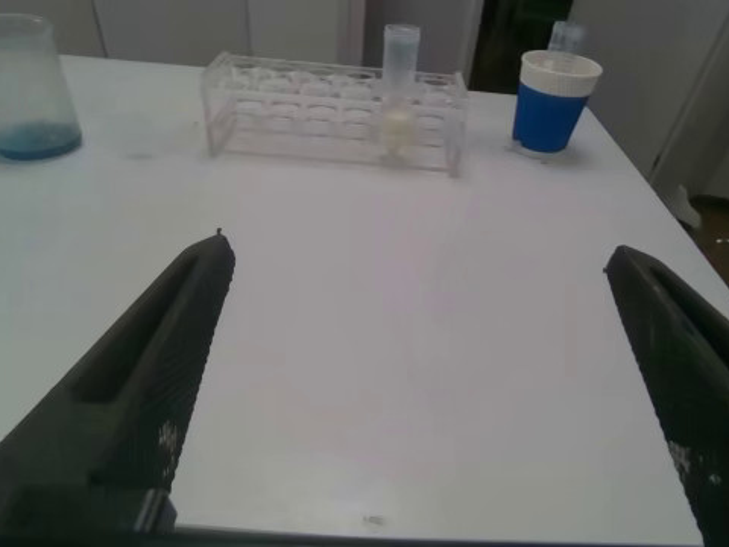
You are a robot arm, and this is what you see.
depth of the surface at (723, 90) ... 146.9 centimetres
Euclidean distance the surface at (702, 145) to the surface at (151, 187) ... 180.5 centimetres
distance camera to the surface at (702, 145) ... 160.9 centimetres
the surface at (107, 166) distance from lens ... 44.8 centimetres
